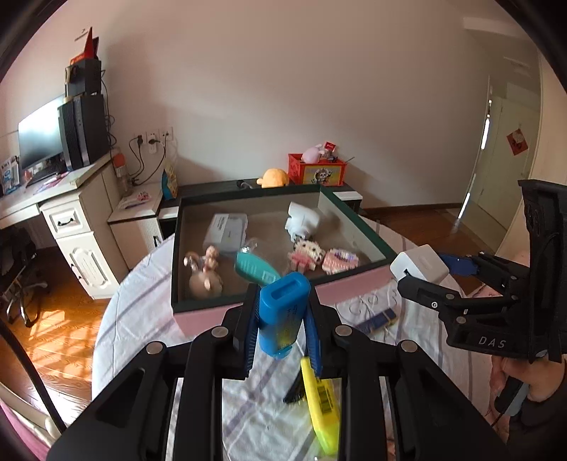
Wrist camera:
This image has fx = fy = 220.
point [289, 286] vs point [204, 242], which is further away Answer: point [204, 242]
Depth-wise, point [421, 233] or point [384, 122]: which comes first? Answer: point [384, 122]
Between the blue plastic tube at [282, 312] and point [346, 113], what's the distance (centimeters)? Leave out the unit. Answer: 158.7
